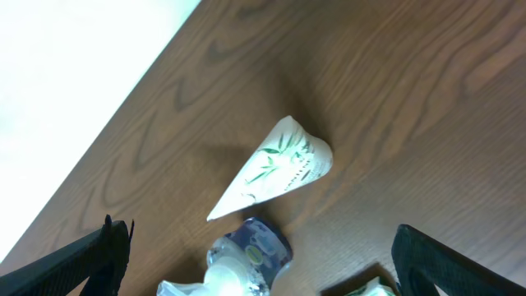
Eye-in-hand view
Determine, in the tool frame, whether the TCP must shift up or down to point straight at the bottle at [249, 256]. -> Down
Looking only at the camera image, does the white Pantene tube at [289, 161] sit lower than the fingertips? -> No
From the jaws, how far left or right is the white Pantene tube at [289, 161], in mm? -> 19 millimetres to the right
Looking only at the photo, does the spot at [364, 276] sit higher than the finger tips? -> No
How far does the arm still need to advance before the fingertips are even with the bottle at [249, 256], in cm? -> 13.6 centimetres
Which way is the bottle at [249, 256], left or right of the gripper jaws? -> Left
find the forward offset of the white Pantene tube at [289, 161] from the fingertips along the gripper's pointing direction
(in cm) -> 8.5 centimetres
